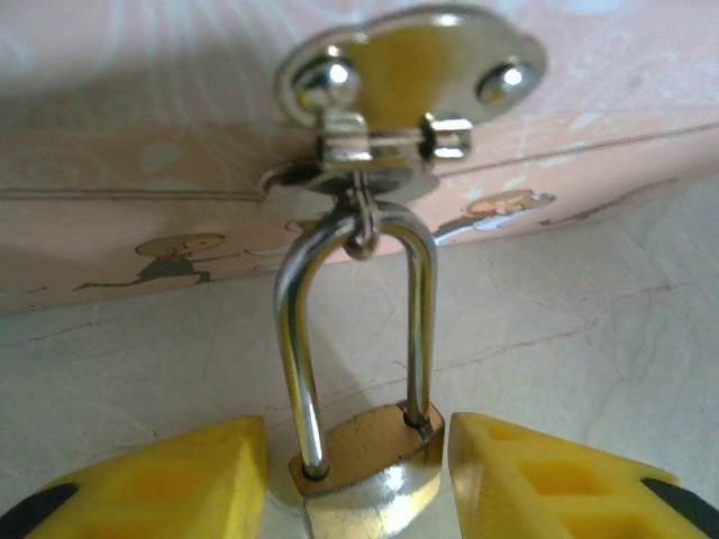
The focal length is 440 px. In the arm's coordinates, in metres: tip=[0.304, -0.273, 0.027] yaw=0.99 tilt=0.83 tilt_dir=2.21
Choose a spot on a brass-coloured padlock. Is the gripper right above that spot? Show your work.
Brass-coloured padlock: pixel (366, 460)
Going straight down, the gripper lands at: (356, 437)
Offset right in the picture ≈ -0.006 m (measured parallel to the ground, though from here the point appears right of the landing spot)
Offset up in the picture ≈ -0.004 m
Picture right, in the arm's axes = (cos(yaw), sin(yaw)) = (cos(0.99), sin(0.99)) = (0.549, 0.836)
Picture up, in the arm's axes = (-sin(yaw), cos(yaw)) = (-0.836, 0.549)
Move = offset right · picture right + offset up · picture up = -0.006 · (0.549, 0.836) + (-0.004) · (-0.836, 0.549) = (0.000, -0.007) m
Goal = tip + move = (0.304, -0.273) + (0.000, -0.007) = (0.304, -0.280) m
Distance to move = √(0.000² + (-0.007)²) = 0.007 m
Lined up (within 0.02 m)? 0.007 < 0.02, so yes
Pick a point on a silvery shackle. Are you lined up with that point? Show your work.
Silvery shackle: pixel (294, 337)
Going straight down, the gripper lands at: (356, 437)
Offset right in the picture ≈ -0.023 m
Offset up in the picture ≈ 0.013 m
Picture right, in the arm's axes = (cos(yaw), sin(yaw)) = (cos(0.99), sin(0.99)) = (0.549, 0.836)
Picture up, in the arm's axes = (-sin(yaw), cos(yaw)) = (-0.836, 0.549)
Move = offset right · picture right + offset up · picture up = -0.023 · (0.549, 0.836) + 0.013 · (-0.836, 0.549) = (-0.023, -0.012) m
Goal = tip + move = (0.304, -0.273) + (-0.023, -0.012) = (0.281, -0.285) m
Distance to move = √((-0.023)² + (-0.012)²) = 0.026 m
Lined up (within 0.02 m)? 0.026 ≥ 0.02, so no
